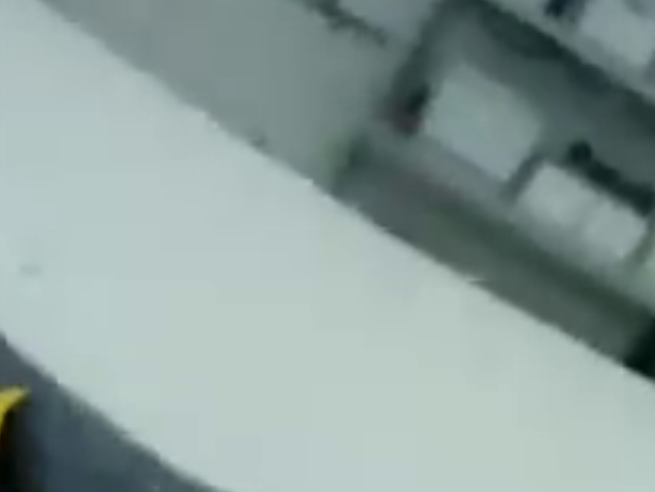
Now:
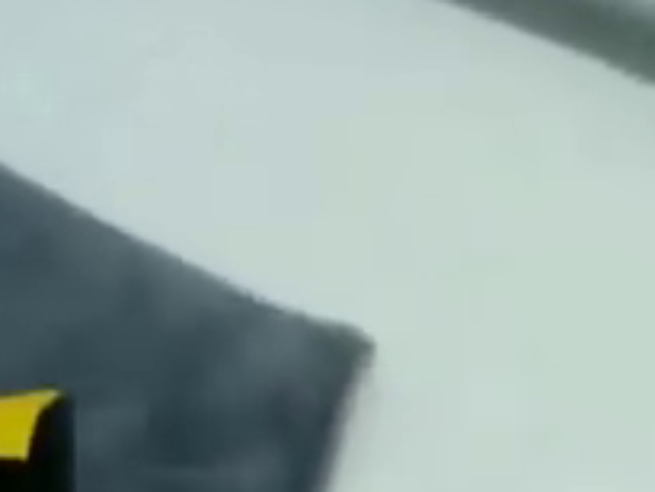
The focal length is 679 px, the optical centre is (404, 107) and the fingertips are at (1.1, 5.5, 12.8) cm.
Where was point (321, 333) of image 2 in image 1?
out of view
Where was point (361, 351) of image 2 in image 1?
out of view
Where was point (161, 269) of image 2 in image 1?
[73, 412]
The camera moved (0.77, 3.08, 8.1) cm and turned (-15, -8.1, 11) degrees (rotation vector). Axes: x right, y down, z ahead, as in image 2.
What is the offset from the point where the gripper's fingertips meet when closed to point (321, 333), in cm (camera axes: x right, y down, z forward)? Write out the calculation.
In image 1: out of view, so can't triangulate
Depth by eye: about 29.4 cm
Right of the camera: about -3.8 cm
Down from the camera: about 10.3 cm
Offset = (right, down, depth) - fingertips = (-3.8, 10.3, 29.4) - (1.1, 5.5, 12.8) = (-4.9, 4.8, 16.6) cm
Between the fingers? no
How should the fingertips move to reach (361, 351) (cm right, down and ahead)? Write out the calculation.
In image 1: out of view, so can't triangulate
Depth by eye: about 29.0 cm
Right of the camera: about -2.0 cm
Down from the camera: about 10.9 cm
Offset = (right, down, depth) - fingertips = (-2.0, 10.9, 29.0) - (1.1, 5.5, 12.8) = (-3.1, 5.4, 16.2) cm
Between the fingers? no
